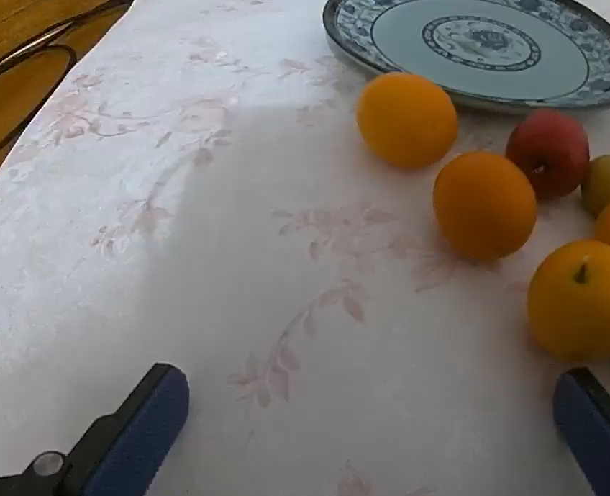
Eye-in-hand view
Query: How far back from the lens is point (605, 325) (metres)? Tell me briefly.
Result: Roughly 0.086 metres from the viewpoint.
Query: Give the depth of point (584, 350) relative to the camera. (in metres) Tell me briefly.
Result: Around 0.090 metres.
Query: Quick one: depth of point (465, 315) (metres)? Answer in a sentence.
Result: The camera is 0.121 metres from point (465, 315).
